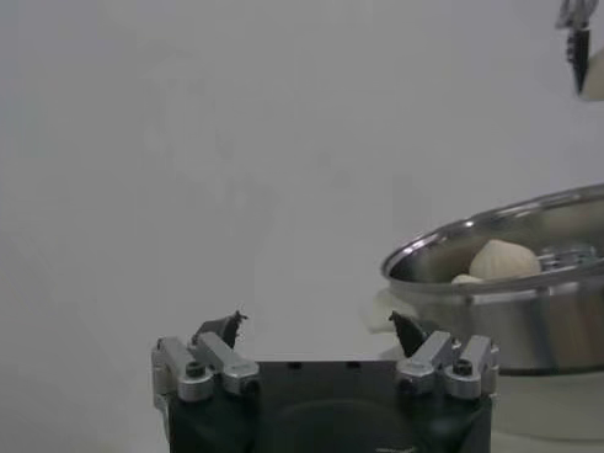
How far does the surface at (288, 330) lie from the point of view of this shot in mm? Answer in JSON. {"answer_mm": 688}
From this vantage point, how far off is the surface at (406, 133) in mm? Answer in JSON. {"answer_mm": 695}
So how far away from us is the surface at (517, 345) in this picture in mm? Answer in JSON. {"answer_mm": 292}
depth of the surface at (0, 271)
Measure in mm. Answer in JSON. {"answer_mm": 598}
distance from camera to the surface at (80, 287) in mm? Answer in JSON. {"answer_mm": 622}
